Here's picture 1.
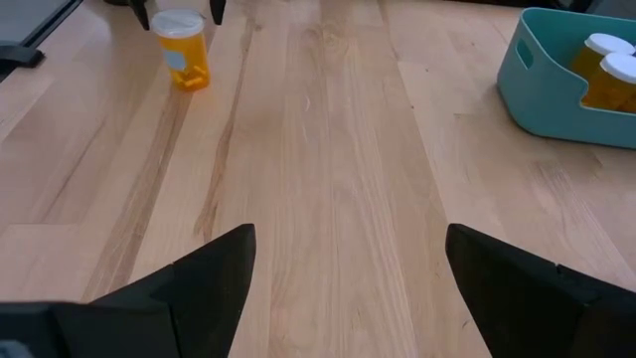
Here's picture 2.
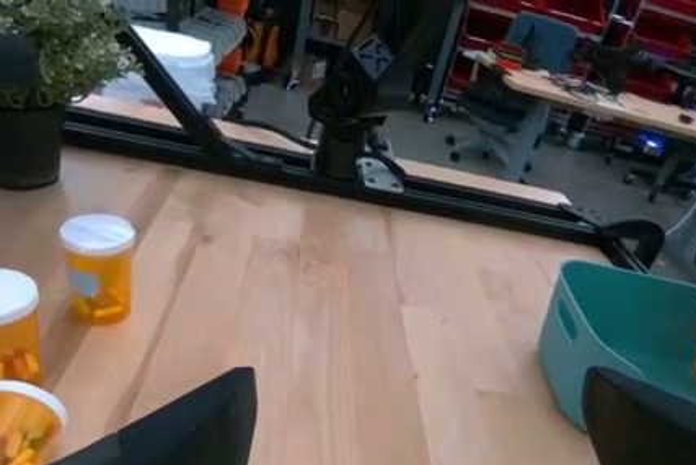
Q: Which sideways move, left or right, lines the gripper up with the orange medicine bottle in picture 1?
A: Left.
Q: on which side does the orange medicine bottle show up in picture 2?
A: Left.
